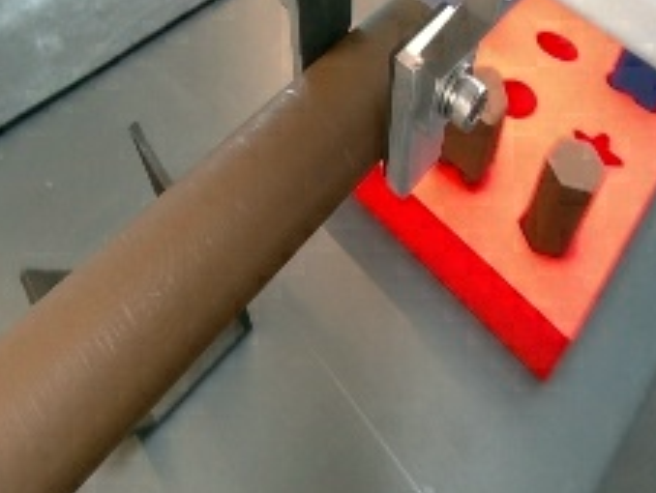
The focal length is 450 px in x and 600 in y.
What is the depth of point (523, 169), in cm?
32.5
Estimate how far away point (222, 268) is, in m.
0.110
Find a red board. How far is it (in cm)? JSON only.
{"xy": [471, 242], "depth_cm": 29.7}
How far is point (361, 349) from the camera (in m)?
0.318
